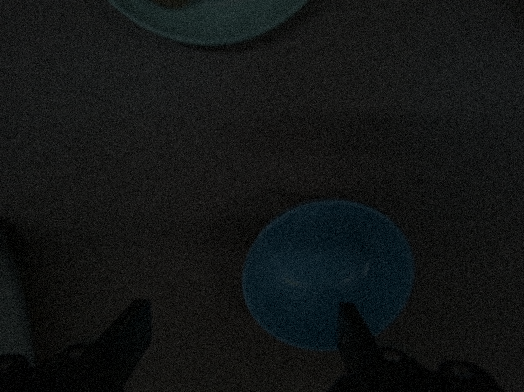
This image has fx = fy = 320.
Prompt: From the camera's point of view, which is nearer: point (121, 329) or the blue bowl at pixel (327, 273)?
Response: Point (121, 329).

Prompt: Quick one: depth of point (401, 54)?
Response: 10.0 inches.

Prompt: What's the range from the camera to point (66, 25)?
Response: 9.7 inches.

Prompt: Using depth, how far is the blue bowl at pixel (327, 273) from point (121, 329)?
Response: 8.4 inches.

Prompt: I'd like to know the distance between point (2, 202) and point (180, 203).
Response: 6.5 inches.

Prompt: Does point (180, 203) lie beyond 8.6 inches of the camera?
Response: Yes.

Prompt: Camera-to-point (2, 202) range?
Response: 11.4 inches.

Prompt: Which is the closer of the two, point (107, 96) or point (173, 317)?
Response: Point (107, 96).

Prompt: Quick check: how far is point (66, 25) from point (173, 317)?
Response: 10.9 inches.

